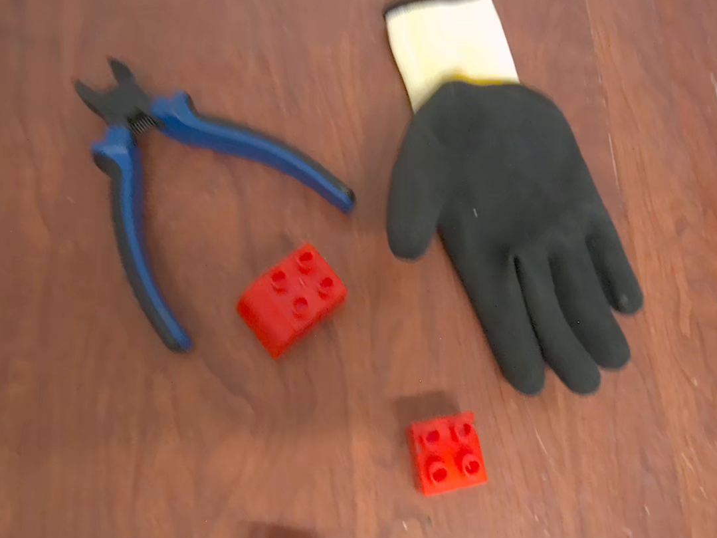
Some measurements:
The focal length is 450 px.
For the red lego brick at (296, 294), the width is 3.3 cm.
